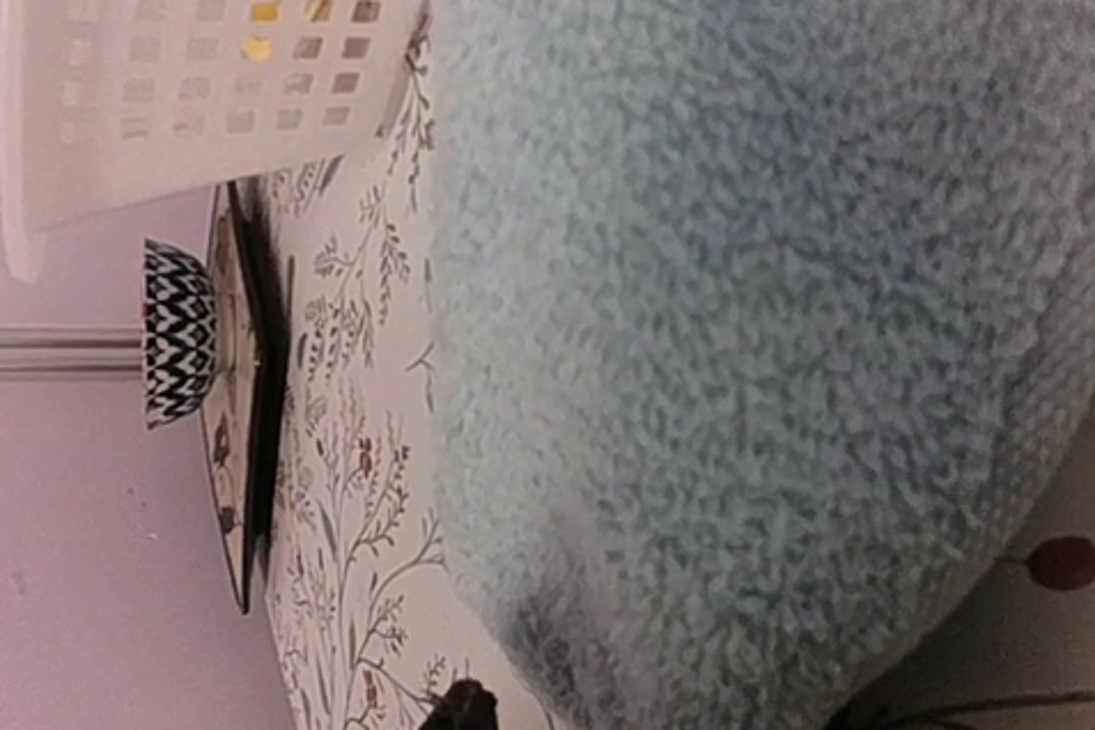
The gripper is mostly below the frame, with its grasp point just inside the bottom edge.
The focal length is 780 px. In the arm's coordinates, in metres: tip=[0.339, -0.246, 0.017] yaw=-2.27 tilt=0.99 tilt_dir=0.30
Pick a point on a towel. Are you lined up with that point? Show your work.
Towel: pixel (882, 113)
Spot straight below the gripper: (636, 715)
Gap right in the image ≈ 0.036 m
Gap up in the image ≈ 0.071 m
Image right, in the arm's axes = (cos(yaw), sin(yaw)) = (cos(-2.27), sin(-2.27)) = (-0.644, -0.765)
Image up, in the arm's axes = (-sin(yaw), cos(yaw)) = (0.765, -0.644)
Move = gap right × image right + gap up × image up = 0.036 × (-0.644, -0.765) + 0.071 × (0.765, -0.644) = (0.031, -0.073) m
Goal = tip + move = (0.339, -0.246) + (0.031, -0.073) = (0.370, -0.319) m
Length of the move = √(0.031² + (-0.073)²) = 0.079 m
Lined up (within 0.02 m)? 0.079 ≥ 0.02, so no
